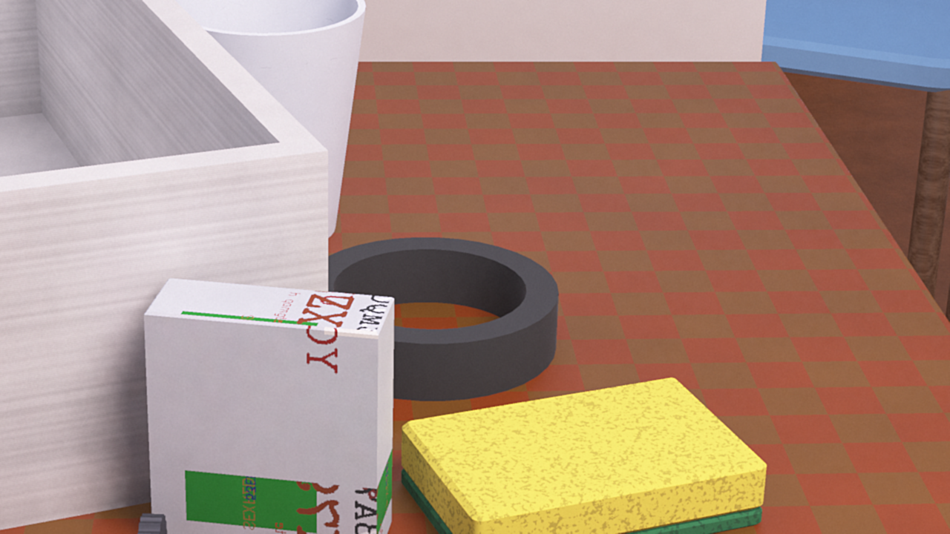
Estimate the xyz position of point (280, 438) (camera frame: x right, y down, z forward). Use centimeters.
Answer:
(-6.2, 5.5, 67.7)

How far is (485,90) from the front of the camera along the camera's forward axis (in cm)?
112.5

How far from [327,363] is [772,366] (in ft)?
0.771

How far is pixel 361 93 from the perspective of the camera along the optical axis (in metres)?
1.115

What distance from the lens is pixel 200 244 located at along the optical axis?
27.35 inches

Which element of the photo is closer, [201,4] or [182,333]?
[182,333]

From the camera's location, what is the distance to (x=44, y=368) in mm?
690

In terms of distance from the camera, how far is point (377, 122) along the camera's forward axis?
1.077 metres

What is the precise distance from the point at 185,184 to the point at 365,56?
57.7 centimetres

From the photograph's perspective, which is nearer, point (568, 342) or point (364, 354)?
point (364, 354)

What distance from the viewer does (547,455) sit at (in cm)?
71.3

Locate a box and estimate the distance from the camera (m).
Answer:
[269,409], 0.673 m

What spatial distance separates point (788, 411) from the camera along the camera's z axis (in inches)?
31.45

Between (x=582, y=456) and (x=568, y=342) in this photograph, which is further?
(x=568, y=342)

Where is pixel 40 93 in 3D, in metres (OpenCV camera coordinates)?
(-0.217, -0.087, 1.062)

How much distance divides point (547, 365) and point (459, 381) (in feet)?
0.149

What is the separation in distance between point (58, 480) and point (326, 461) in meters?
0.096

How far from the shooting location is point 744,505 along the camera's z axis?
715 millimetres
